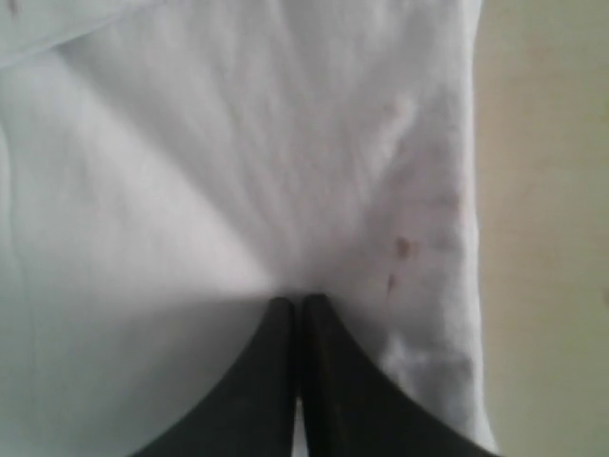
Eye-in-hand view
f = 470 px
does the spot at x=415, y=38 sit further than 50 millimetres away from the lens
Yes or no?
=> yes
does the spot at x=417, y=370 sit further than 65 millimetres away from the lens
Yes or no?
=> yes
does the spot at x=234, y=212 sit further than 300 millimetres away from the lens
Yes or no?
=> no
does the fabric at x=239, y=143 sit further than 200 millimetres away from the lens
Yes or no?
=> no
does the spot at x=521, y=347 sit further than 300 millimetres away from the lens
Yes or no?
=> no
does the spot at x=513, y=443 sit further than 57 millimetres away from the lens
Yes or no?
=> yes
